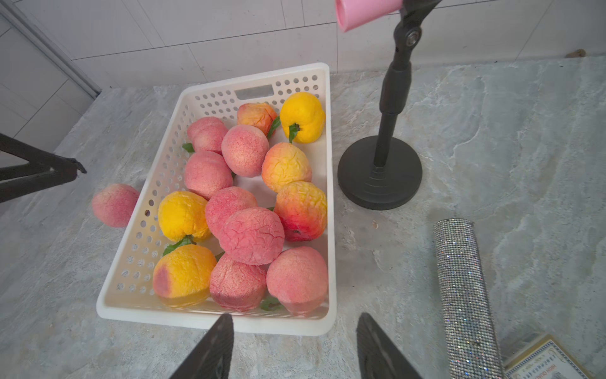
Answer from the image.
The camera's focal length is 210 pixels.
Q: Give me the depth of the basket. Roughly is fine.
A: 12 inches
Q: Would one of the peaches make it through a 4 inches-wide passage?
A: yes
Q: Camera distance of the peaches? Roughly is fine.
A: 8 inches
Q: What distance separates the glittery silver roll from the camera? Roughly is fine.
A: 8 inches
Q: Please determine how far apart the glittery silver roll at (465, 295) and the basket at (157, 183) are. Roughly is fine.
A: 15 inches
